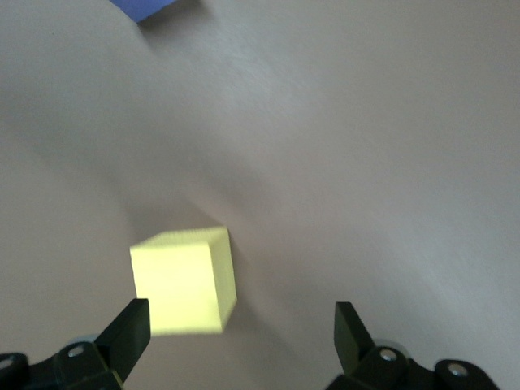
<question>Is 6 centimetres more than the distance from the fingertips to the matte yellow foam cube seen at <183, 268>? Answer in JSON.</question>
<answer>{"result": false}</answer>
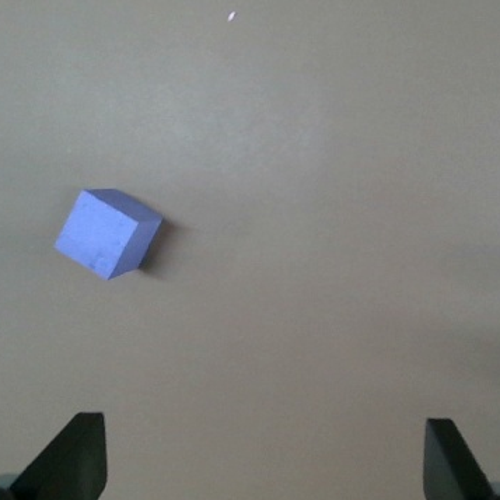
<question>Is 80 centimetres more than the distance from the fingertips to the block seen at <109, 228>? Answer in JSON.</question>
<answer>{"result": true}</answer>
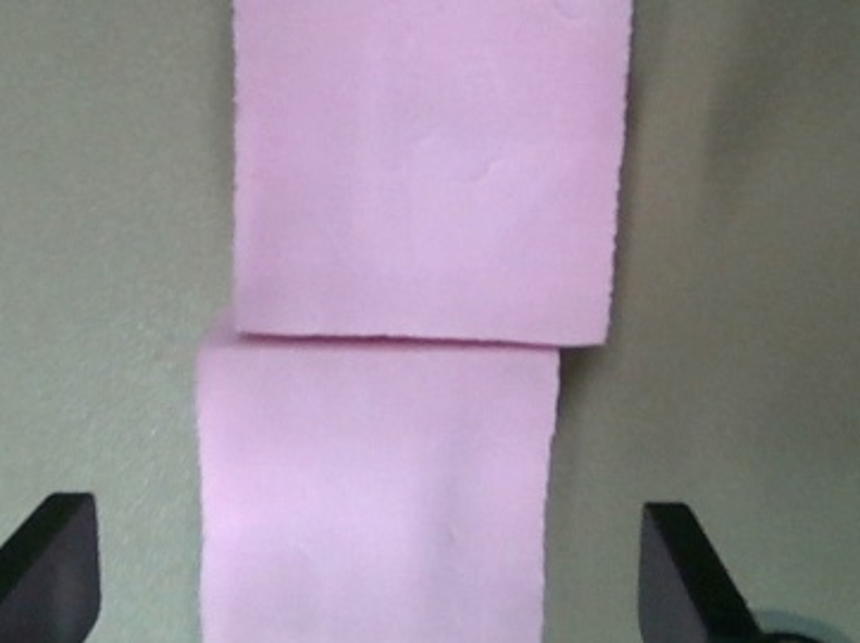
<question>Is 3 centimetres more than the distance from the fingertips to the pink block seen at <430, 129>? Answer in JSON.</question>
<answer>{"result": false}</answer>
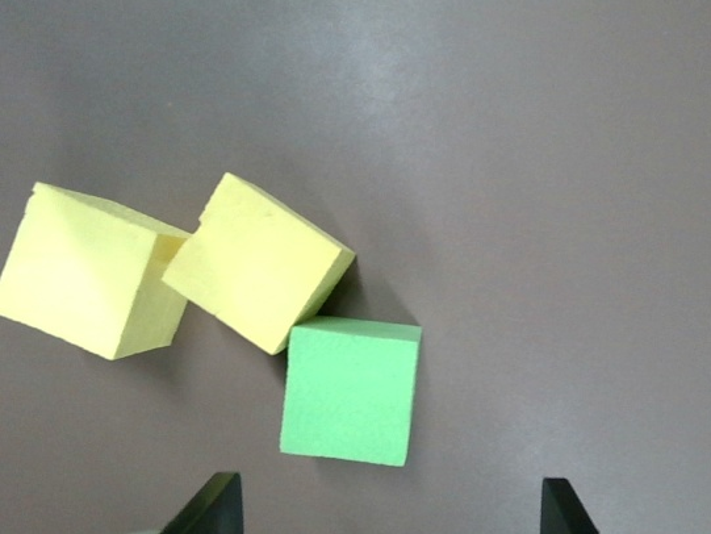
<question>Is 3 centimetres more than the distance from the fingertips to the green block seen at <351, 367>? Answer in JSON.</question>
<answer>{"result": false}</answer>
